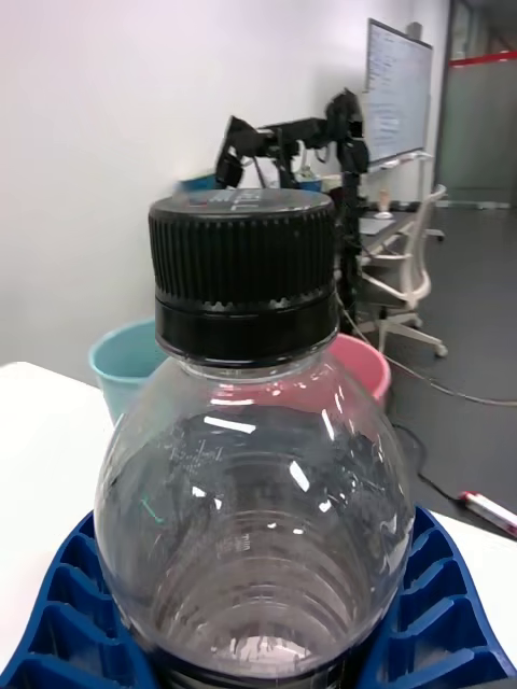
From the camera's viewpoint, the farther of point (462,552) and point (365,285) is point (365,285).
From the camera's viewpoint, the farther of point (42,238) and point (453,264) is point (453,264).
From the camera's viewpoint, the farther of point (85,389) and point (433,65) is point (433,65).
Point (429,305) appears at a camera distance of 3.1m.
